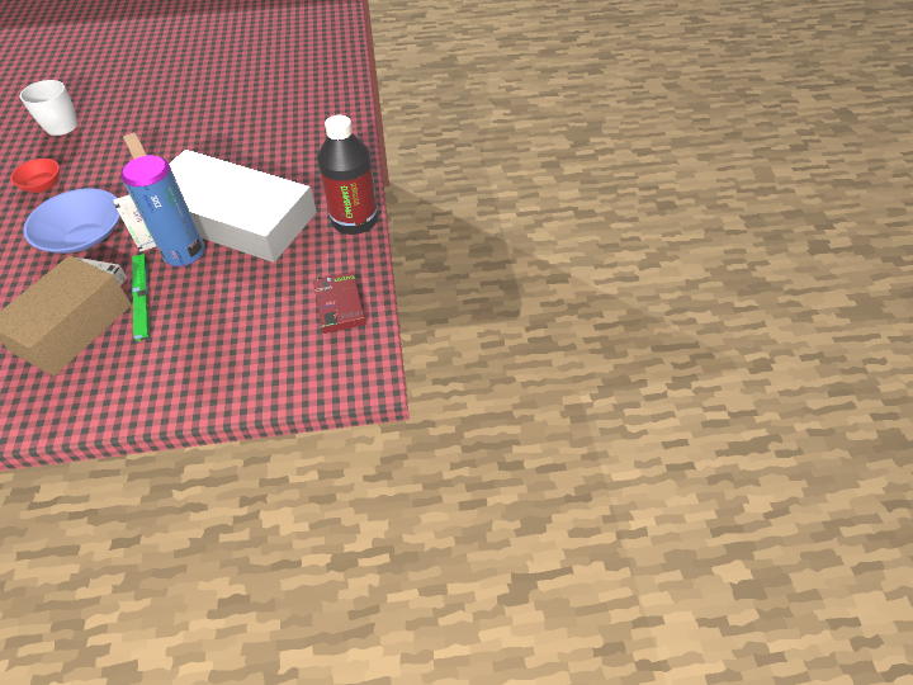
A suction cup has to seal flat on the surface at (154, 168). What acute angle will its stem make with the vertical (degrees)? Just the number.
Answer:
1
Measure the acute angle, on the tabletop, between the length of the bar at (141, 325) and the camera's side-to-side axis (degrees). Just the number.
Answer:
73
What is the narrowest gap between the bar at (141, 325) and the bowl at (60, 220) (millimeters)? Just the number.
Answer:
40
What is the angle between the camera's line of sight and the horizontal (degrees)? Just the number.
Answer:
53
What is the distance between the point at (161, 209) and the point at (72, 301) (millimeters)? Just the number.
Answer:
139
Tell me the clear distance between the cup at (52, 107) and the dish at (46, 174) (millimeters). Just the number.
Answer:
79
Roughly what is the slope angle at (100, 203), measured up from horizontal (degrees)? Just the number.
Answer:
45
